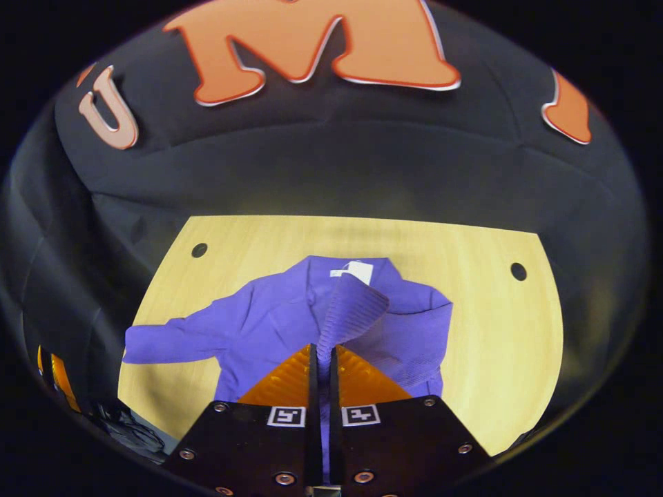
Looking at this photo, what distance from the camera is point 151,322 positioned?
1.379ft

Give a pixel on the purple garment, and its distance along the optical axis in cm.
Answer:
[280,324], 39.7 cm

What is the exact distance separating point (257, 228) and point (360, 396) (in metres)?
0.584

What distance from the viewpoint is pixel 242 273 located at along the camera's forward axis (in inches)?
19.69

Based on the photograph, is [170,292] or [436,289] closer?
[436,289]

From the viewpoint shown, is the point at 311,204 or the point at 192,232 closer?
the point at 311,204

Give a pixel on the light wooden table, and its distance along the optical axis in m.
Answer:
[494, 331], 0.336 m

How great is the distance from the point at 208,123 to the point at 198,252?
0.424 m

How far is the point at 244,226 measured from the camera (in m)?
0.608

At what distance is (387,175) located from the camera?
0.395 m

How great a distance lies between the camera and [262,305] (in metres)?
0.430

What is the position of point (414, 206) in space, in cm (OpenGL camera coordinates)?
(19.1, 11.1, -48.0)

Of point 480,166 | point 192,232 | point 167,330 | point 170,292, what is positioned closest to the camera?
point 480,166

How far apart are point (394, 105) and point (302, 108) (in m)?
0.131

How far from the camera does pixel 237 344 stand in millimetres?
376

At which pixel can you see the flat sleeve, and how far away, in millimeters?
[169, 342], 363 millimeters

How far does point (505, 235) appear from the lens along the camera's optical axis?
48.3 cm

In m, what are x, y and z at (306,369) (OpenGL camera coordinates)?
(-0.012, -0.074, -0.103)

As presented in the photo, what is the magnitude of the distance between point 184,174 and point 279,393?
1.821ft

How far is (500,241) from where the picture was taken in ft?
1.562

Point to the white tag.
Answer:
[356, 271]
